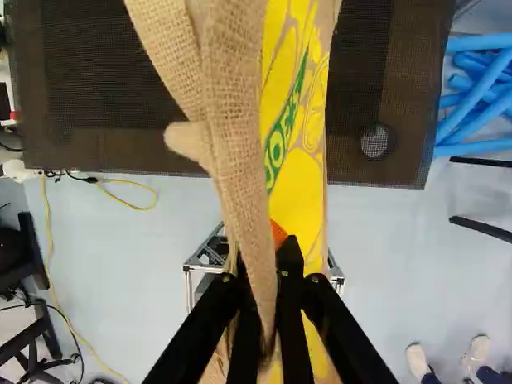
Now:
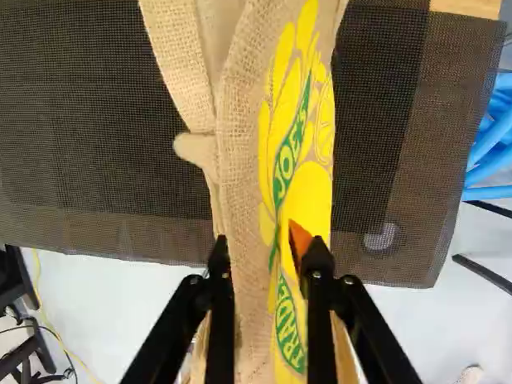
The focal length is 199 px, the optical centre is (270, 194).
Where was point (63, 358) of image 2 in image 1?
[70, 342]
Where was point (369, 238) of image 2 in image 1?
[365, 141]
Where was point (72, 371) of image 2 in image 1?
[79, 356]
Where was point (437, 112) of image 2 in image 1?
[410, 30]
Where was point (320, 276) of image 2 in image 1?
on the gripper
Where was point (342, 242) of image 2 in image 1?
[338, 147]
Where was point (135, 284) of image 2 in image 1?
[146, 259]
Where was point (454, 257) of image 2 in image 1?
[451, 219]
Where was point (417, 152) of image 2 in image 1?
[399, 63]
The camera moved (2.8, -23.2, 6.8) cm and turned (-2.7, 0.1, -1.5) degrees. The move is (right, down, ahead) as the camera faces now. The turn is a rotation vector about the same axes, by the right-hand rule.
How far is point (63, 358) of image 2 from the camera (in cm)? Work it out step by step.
Match in image 1: (70, 342)
Lens distortion: too large to triangulate
Depth ≈ 148.3 cm
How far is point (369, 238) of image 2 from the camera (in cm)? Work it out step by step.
Match in image 1: (365, 141)
Lens distortion: small
Without the rotation = (365, 141) rotated by (2.7, -0.1, 1.5) degrees = (367, 133)
Parallax in y = 133 - 238 = -105 px
Pixels from centre = 133 - 194 = -61 px
Depth = (focal length × move down - pixels from centre × move ahead) / parallax = (199 × (-23.2) - (-61) × 6.8) / (-105) = (-4616.8 - (-414.8)) / (-105) = -4202 / (-105) = 40.0 cm
